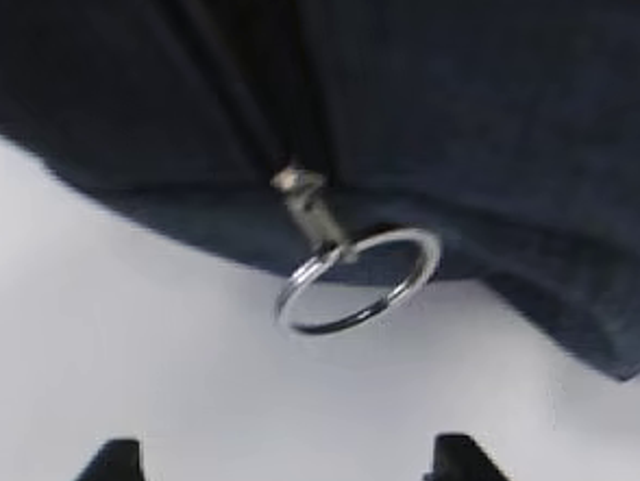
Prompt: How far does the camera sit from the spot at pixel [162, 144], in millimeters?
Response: 140 millimeters

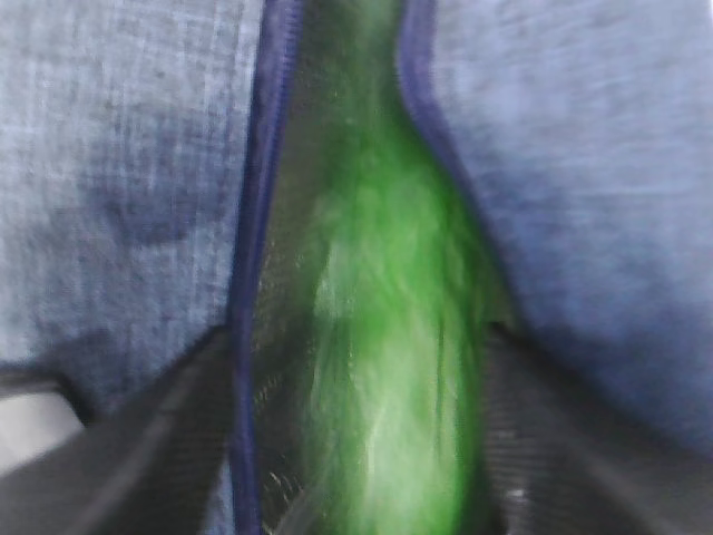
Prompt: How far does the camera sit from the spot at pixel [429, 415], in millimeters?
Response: 99 millimeters

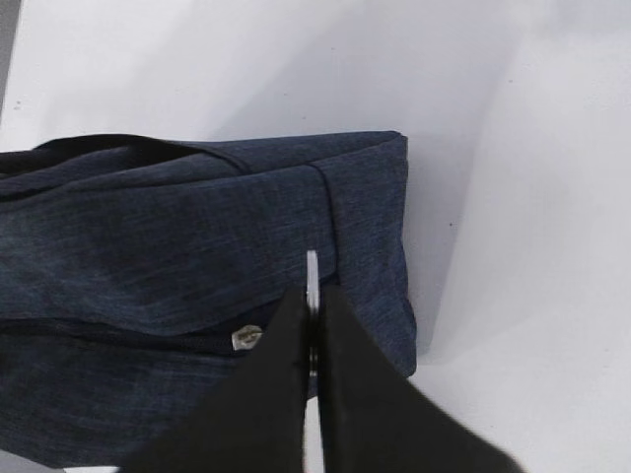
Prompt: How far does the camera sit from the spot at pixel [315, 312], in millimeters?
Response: 102 millimeters

